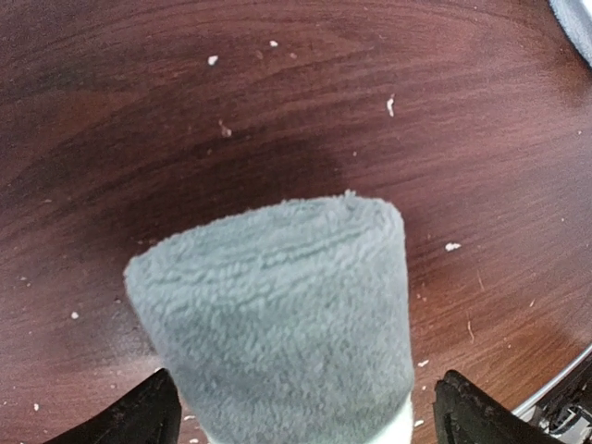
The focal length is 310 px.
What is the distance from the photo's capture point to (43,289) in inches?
3.64

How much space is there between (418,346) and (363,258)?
0.341 ft

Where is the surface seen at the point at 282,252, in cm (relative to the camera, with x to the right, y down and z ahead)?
(-0.4, 0.4, 6.3)

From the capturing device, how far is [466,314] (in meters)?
0.14

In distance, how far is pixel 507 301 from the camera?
153 millimetres

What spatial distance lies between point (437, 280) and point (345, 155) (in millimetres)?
73

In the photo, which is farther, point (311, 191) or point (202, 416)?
point (311, 191)

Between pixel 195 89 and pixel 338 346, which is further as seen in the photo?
pixel 195 89

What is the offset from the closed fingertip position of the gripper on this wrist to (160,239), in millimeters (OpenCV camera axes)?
(-51, -50, 8)

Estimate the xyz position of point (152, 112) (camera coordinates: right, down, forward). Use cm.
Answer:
(-5.0, -3.9, 9.0)

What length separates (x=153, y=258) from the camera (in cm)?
6.4

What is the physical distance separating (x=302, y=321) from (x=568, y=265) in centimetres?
21.6

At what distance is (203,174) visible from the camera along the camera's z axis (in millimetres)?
99

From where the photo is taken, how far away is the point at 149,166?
3.71 inches

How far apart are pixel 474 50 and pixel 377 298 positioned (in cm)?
12.4

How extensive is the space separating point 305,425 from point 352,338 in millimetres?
29

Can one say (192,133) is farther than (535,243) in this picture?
No

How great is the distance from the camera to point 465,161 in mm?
123

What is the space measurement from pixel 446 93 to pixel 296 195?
0.08 meters

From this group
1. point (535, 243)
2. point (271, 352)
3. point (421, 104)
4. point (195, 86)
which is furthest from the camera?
point (535, 243)

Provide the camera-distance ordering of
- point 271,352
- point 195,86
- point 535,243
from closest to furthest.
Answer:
point 271,352
point 195,86
point 535,243

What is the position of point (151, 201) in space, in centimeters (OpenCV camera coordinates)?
(-5.2, -1.0, 9.7)

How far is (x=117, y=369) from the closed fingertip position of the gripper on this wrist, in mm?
82

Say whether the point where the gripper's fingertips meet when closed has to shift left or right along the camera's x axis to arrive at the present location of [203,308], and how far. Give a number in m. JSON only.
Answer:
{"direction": "left", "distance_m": 0.020}

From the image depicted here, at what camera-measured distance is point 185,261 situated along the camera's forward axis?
63 mm

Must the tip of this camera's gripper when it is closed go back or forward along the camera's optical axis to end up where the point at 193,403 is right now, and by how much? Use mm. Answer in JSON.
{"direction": "back", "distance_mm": 23}

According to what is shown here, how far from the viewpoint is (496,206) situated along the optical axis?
0.438ft
